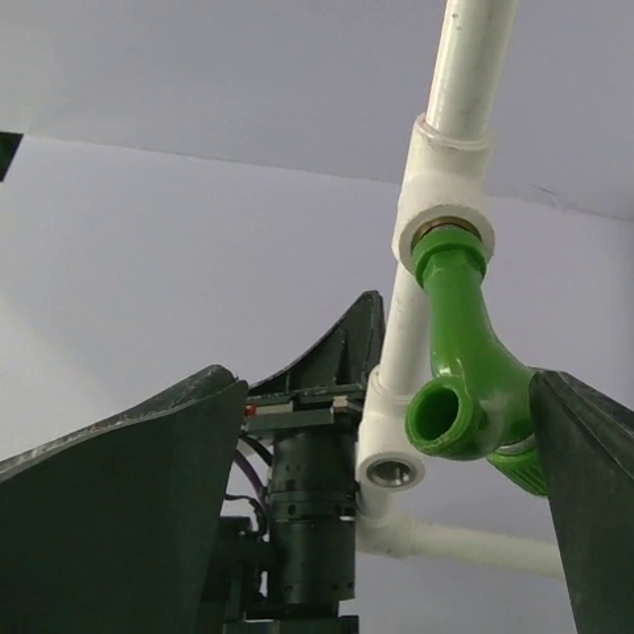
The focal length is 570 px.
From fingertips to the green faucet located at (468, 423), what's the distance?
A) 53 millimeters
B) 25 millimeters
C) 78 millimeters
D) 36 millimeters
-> B
